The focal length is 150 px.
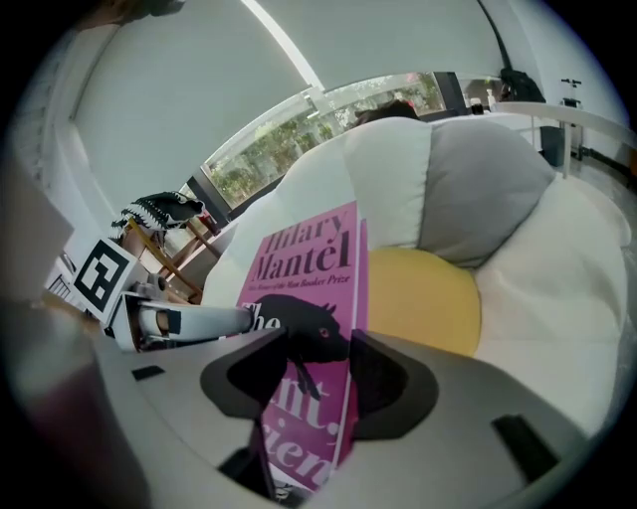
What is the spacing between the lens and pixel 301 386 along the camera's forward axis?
8.5 centimetres

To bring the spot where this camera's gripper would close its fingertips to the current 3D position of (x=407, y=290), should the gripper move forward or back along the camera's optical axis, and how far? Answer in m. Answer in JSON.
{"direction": "forward", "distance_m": 0.126}

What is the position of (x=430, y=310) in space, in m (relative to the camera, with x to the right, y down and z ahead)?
(0.161, 0.082, 0.189)

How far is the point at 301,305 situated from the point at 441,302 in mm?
215

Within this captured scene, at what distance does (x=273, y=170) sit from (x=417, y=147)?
2.817 ft

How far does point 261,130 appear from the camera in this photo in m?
0.722

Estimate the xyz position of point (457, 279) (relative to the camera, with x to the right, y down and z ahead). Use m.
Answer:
(0.229, 0.041, 0.203)

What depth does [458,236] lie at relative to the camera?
20.9cm

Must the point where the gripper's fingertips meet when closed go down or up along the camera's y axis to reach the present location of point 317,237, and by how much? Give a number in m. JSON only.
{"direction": "up", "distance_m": 0.070}

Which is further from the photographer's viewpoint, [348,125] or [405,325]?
[348,125]

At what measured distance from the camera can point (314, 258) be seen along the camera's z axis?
126mm

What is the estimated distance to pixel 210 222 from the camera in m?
0.717

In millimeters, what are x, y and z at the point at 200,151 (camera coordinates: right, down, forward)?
(-637, -545, 560)

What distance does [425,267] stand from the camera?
0.809ft

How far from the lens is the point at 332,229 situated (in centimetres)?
13.2

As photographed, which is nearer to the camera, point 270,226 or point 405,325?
point 405,325

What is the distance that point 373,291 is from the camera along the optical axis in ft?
0.873

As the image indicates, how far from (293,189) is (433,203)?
1.208 ft

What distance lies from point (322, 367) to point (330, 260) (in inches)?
3.05

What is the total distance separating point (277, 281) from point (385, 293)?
0.648ft

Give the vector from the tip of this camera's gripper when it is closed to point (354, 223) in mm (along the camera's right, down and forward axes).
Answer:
(35, -81, 20)

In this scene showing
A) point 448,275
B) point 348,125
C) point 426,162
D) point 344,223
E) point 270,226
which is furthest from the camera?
point 348,125

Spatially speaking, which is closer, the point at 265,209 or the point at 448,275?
the point at 448,275

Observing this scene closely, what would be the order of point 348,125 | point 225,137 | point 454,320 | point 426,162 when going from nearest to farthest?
point 454,320 < point 426,162 < point 225,137 < point 348,125

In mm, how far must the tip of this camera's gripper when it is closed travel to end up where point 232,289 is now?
330

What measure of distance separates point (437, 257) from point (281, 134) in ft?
3.263

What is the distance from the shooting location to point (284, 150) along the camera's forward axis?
0.795 metres
